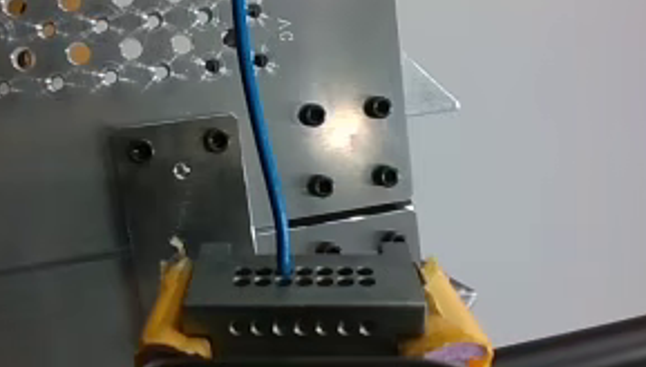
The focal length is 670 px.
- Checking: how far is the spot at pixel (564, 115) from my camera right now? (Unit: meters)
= 0.349
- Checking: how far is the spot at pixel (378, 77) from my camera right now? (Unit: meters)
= 0.290
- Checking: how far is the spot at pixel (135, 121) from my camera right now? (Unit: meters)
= 0.265
